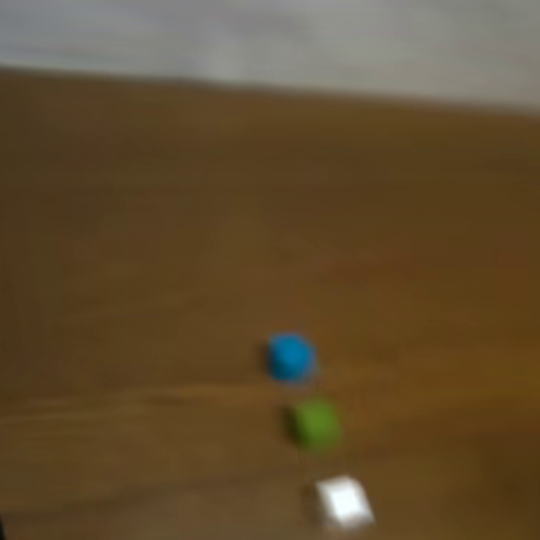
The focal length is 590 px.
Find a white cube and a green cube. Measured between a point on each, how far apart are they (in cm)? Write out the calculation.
White cube: pixel (345, 511), depth ≈ 40.7 cm
Green cube: pixel (314, 413), depth ≈ 43.6 cm
Offset across the image ≈ 6.7 cm
Depth offset = 43.6 − 40.7 = 2.9 cm
Straight-line distance = √(offset across the image² + depth offset²) = √(6.7² + 2.9²) = 7.3 cm
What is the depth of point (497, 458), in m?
0.492
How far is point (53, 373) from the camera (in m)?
0.425
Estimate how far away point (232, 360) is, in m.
0.471
